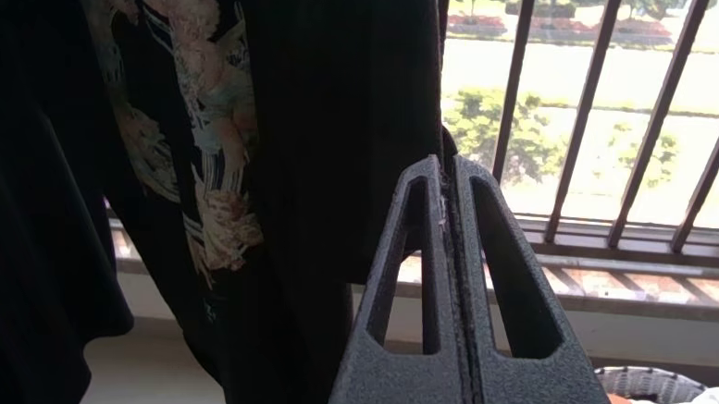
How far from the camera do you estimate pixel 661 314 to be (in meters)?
1.21

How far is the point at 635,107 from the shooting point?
1.10m

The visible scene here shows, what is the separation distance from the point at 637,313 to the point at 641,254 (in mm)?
124

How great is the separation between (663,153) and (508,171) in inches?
11.94

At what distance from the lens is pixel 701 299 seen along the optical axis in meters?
1.19

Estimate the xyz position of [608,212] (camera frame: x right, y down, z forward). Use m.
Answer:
(0.530, 0.021, 1.258)

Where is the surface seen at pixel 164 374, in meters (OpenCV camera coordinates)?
(-0.424, 0.376, 1.332)

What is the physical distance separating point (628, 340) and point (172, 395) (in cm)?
98.6

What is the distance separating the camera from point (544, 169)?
1204 mm

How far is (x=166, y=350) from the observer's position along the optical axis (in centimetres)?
136.9

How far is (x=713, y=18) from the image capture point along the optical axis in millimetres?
976

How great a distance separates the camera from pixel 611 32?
1.01 meters

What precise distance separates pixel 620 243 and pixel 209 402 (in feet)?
3.06

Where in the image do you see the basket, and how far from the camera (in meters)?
[650, 385], 0.924 meters

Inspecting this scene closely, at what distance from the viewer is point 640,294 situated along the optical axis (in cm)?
120.3
